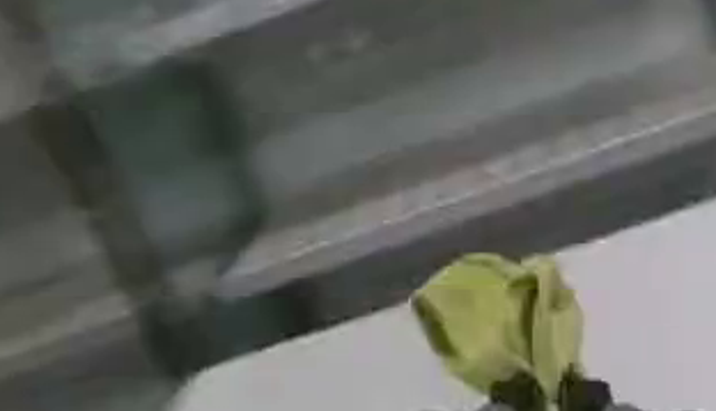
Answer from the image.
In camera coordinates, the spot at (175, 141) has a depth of 125.8cm.
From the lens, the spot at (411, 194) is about 120.6cm away.
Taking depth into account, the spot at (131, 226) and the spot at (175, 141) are 23.6cm apart.
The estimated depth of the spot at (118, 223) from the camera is 105.8cm.
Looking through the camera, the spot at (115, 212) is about 105.4cm away.
